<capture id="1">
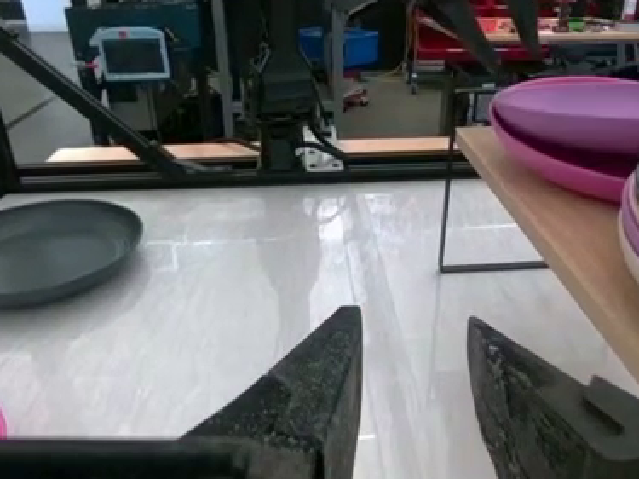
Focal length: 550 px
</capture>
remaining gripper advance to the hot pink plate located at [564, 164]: 22.9 centimetres
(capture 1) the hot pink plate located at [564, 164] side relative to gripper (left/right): right
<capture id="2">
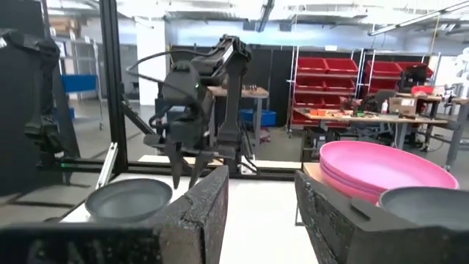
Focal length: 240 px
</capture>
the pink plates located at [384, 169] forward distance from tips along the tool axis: 29.5 centimetres
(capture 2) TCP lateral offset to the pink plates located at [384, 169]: right 26.7 centimetres
